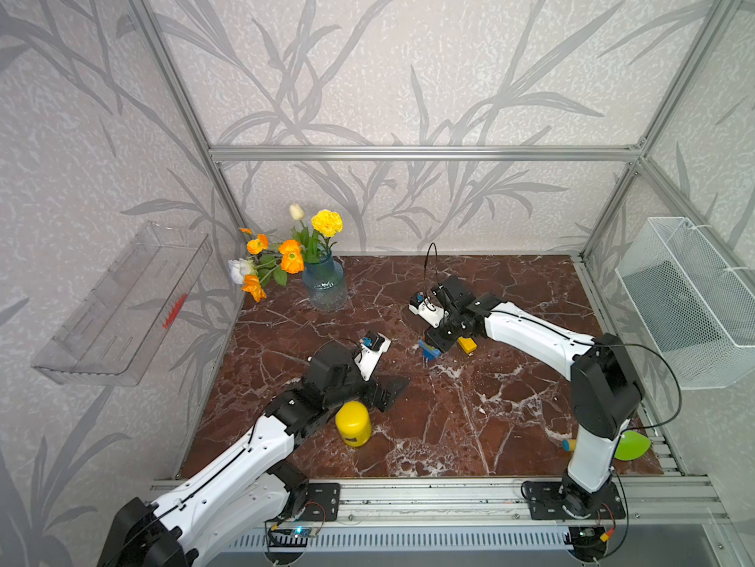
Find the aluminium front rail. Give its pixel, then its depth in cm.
(397, 503), 76.4 cm
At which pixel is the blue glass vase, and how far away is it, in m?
(326, 286), 0.993 m
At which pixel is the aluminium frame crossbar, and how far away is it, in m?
(606, 153), 0.955 m
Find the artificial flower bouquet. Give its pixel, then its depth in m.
(266, 260), 0.838 m
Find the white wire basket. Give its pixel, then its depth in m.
(720, 341), 0.609 m
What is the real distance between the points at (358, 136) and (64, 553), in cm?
102.9
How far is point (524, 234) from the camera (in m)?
1.22
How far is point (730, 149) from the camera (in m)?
0.73
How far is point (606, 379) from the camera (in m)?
0.53
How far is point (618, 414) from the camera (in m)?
0.49
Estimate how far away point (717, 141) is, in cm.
75.6
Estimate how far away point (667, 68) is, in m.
0.82
